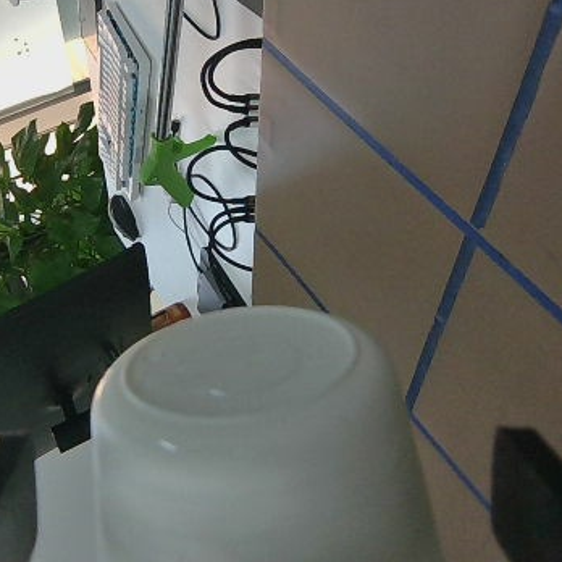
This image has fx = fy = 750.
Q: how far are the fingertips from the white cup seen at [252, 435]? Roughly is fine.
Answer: 3 cm
